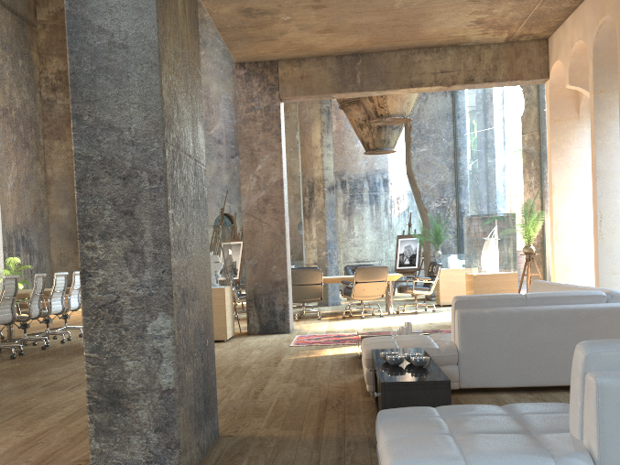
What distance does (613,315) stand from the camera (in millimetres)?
5927

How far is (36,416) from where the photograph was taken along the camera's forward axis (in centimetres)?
565

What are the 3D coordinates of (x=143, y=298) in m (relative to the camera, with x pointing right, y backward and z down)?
(-0.78, -3.73, 0.31)

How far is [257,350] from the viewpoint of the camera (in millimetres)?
9417

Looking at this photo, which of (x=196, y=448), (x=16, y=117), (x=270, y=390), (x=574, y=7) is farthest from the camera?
(x=16, y=117)

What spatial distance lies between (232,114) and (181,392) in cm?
2283

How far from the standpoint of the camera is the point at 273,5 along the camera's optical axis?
9087 millimetres

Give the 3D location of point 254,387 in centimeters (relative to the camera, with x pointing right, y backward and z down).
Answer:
(-46, -662, 129)

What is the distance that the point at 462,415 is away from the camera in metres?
3.38

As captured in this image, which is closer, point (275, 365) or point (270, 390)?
point (270, 390)

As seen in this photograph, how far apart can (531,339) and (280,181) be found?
6053mm

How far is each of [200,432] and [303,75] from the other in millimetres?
7979

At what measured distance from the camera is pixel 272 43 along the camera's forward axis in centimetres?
1062

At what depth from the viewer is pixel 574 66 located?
34.1 feet

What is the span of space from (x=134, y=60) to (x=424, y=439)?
2151 millimetres

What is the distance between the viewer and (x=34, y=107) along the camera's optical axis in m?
24.9

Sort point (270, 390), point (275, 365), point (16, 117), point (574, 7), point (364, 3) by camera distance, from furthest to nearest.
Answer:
point (16, 117) > point (574, 7) > point (364, 3) > point (275, 365) > point (270, 390)

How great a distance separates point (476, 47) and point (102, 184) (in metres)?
8.59

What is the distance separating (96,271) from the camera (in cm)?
374

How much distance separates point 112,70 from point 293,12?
5910 mm

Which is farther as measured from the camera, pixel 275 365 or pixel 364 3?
pixel 364 3

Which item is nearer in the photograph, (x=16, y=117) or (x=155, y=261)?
(x=155, y=261)

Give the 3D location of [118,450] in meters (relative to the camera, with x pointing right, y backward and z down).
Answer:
(-0.91, -3.71, 1.04)
